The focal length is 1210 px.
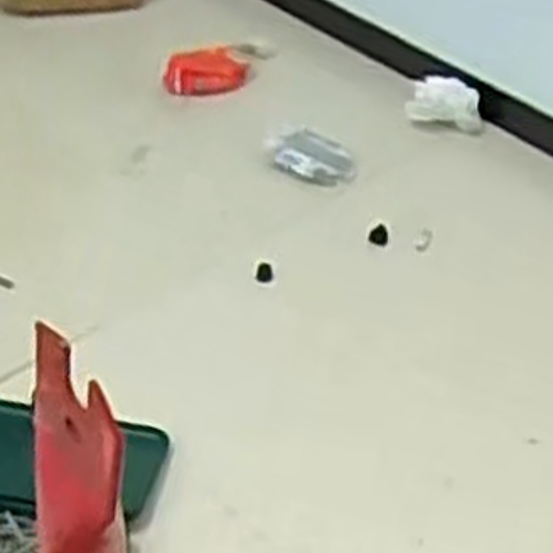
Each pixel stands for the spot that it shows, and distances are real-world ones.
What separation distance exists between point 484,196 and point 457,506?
1.542 ft

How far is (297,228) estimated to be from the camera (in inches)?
52.71

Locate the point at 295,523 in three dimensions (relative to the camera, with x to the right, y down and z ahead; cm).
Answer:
(1.7, 21.2, 103.3)

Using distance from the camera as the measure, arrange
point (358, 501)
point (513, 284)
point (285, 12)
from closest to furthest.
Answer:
1. point (358, 501)
2. point (513, 284)
3. point (285, 12)

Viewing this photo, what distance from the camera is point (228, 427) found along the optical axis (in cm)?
111.8

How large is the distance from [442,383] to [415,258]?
7.32 inches

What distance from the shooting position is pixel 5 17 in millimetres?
1570

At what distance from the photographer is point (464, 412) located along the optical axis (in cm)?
115.7

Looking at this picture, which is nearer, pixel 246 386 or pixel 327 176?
pixel 246 386

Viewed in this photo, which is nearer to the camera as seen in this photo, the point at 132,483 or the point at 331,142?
the point at 132,483

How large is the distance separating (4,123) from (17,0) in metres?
0.26

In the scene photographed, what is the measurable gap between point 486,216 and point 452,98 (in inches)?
7.32

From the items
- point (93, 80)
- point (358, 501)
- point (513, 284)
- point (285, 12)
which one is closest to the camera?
point (358, 501)

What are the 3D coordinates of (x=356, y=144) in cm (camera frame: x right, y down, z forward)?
(9.5, -15.6, 142.9)

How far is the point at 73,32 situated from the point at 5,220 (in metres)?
0.35

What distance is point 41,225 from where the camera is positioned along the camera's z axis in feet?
4.24

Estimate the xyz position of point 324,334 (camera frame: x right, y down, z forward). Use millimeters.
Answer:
(48, 58, 1207)

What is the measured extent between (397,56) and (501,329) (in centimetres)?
46.9

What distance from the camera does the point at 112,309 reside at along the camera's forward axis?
3.997 feet

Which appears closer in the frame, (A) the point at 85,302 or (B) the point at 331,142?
(A) the point at 85,302

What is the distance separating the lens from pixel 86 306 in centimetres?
122.2

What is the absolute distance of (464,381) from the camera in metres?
1.19

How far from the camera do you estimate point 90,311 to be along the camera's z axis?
3.994 ft
